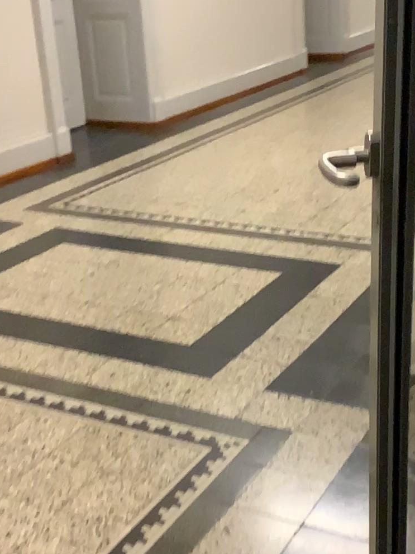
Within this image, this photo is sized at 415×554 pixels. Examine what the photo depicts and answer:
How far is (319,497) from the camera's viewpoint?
90.4 inches

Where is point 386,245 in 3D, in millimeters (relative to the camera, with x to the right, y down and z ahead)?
(273, -47, 1355)

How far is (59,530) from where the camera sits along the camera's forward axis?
2.24 metres

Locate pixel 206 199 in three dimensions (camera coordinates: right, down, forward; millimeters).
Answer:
(-7, -431, 5001)

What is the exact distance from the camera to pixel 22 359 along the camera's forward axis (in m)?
3.20

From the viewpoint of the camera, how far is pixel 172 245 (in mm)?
4302

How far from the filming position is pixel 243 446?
2.56m

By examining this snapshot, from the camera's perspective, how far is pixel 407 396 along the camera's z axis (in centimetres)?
218

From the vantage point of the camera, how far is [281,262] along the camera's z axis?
4.00 meters

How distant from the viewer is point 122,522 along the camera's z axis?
226cm

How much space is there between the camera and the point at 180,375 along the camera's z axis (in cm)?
302
